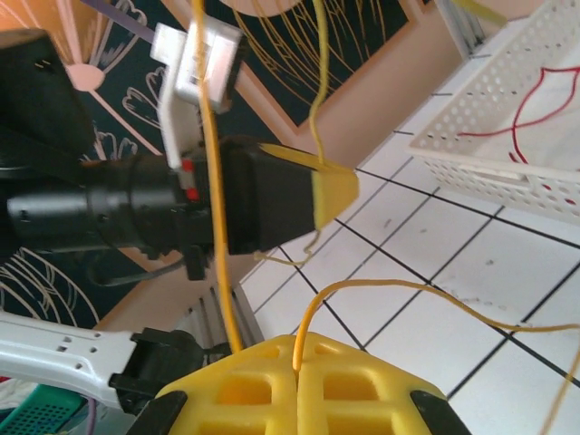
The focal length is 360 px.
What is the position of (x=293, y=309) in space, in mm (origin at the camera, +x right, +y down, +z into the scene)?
(5, 123, 501)

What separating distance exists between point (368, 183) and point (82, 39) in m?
0.49

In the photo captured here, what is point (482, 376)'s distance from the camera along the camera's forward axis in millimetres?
285

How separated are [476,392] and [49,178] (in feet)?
1.10

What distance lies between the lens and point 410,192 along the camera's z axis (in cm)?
50.8

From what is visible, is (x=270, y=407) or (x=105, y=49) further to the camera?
(x=105, y=49)

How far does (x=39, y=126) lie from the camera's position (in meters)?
0.17

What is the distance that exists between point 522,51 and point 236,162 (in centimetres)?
46.3

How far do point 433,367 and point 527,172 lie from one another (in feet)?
0.61

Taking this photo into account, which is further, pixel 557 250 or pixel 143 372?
pixel 143 372

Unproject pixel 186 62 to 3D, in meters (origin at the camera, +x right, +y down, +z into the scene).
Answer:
(-0.050, -0.077, 0.173)

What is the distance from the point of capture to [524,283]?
314mm

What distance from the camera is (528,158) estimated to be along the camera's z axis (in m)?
0.40

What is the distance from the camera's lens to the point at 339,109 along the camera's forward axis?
0.70 meters

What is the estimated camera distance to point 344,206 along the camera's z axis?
8.33 inches

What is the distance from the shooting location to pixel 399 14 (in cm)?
68.6

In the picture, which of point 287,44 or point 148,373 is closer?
point 148,373

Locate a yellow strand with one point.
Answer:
(381, 284)
